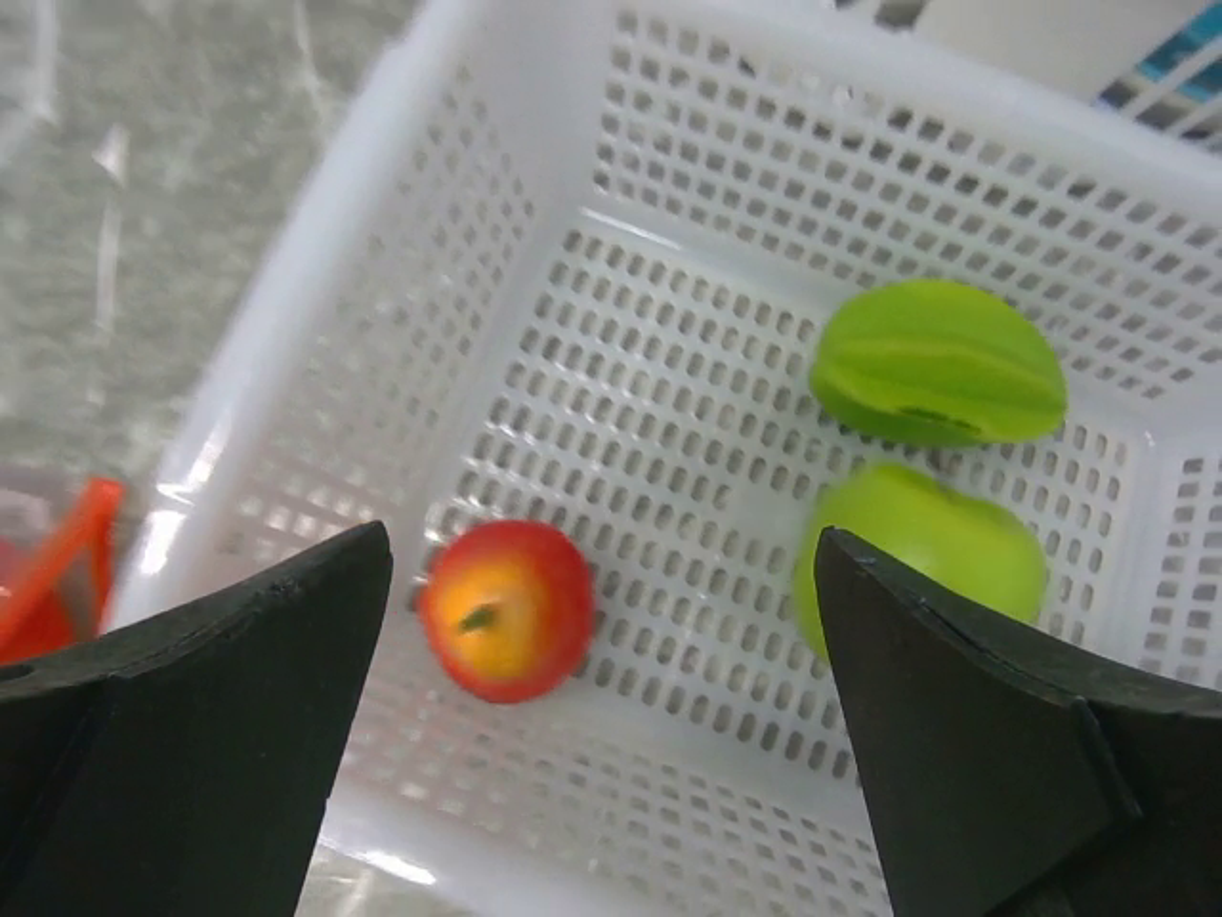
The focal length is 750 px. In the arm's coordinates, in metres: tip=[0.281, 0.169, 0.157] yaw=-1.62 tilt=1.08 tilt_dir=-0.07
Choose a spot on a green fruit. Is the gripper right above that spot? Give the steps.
Green fruit: at (923, 362)
Going straight down, the gripper lands at: (604, 579)
Gap right in the picture: about 0.108 m
Gap up in the picture: about 0.070 m
Picture right, in the arm's axes = (cos(yaw), sin(yaw)) = (cos(-1.62), sin(-1.62)) = (-0.049, -0.999)
Picture up, in the arm's axes = (-sin(yaw), cos(yaw)) = (0.999, -0.049)
Move = gap right * picture right + gap up * picture up = 0.108 * (-0.049, -0.999) + 0.070 * (0.999, -0.049) = (0.065, -0.111) m
Goal = tip + move = (0.281, 0.169) + (0.065, -0.111) = (0.346, 0.058) m
Distance to move = sqrt(0.065^2 + (-0.111)^2) = 0.129 m
Lined up (within 0.02 m)? 0.129 >= 0.02, so no
